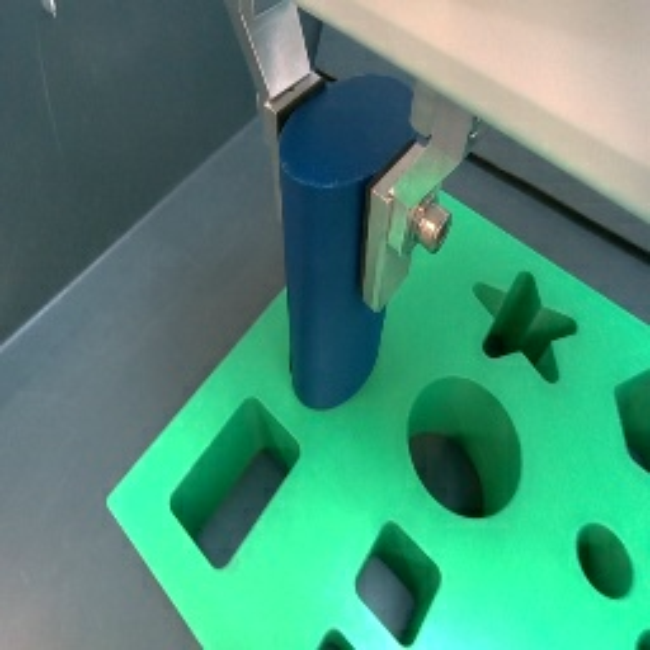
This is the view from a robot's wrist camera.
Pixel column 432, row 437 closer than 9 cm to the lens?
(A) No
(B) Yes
A

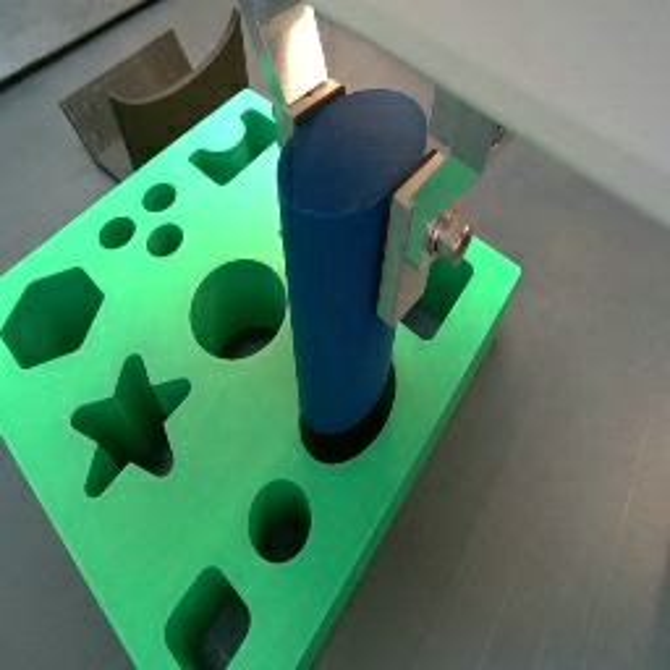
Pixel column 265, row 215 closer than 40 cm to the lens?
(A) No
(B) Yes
B

